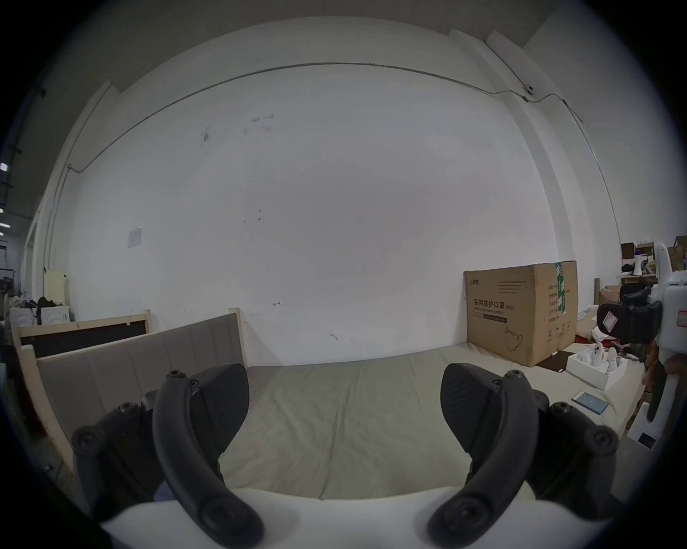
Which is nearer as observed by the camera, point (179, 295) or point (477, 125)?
point (179, 295)

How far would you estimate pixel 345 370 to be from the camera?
1028 mm

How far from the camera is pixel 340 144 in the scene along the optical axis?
4.083 feet

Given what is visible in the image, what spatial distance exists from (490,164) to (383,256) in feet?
4.367

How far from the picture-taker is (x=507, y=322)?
2.740 ft

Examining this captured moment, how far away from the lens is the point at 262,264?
118.7cm

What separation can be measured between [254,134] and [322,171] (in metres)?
0.676

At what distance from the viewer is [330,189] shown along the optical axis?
1.226m

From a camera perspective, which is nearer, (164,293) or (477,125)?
(164,293)

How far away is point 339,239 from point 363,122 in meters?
0.971

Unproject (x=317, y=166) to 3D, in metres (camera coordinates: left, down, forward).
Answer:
(0.174, -0.727, 1.230)

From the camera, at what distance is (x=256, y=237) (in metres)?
1.192

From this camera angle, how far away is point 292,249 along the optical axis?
47.22 inches

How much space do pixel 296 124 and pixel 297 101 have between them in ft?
1.017

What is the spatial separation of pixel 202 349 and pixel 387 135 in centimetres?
173.7

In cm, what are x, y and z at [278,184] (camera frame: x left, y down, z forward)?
(42.6, -60.2, 121.4)

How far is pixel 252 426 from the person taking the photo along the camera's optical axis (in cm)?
52.8

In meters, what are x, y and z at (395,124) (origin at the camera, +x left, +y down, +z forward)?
(-0.403, -1.171, 1.269)

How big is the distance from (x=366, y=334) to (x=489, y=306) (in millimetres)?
768

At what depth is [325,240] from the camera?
121.0cm
